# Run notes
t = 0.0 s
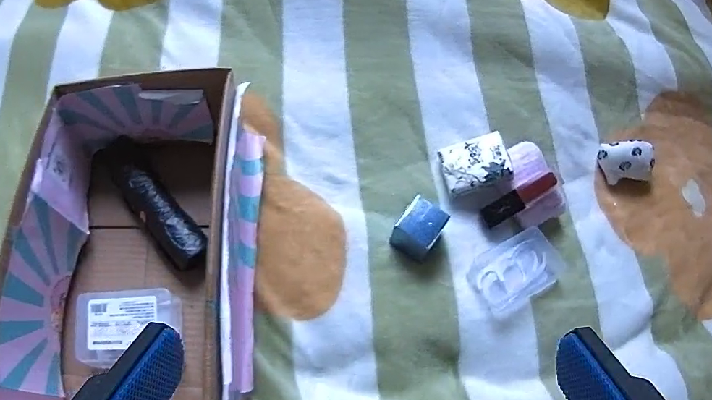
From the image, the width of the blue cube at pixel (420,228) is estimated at 1.6 in.
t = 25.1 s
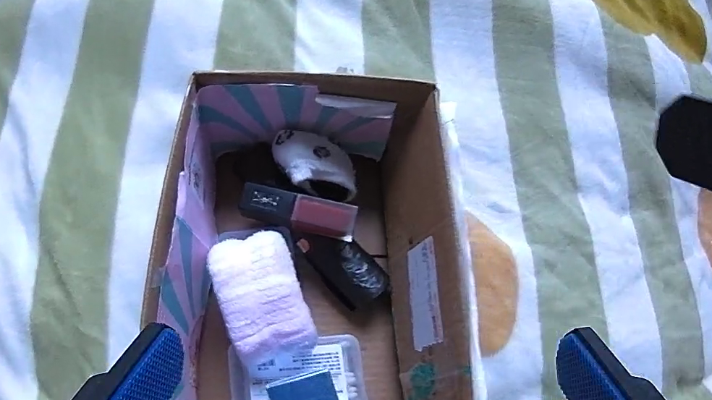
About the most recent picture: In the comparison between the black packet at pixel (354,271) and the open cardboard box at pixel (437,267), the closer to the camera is the open cardboard box.
